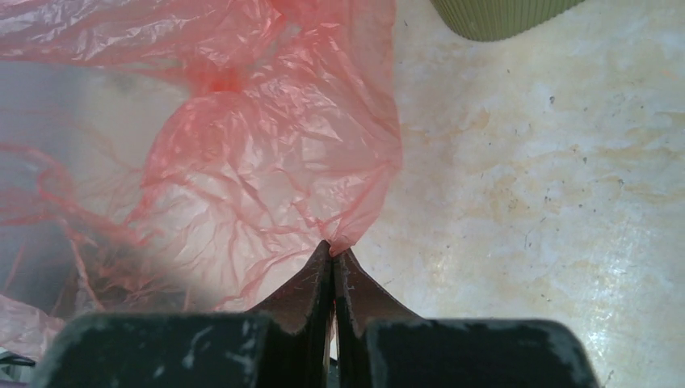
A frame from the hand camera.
Looking through the camera, the point at (615, 200) is about 27.0 cm away.
Looking through the camera, the point at (488, 99) is about 31.3 cm away.
Looking through the camera, the point at (561, 207) is about 28.7 cm away.
Looking through the camera, the point at (447, 89) is about 33.0 cm away.
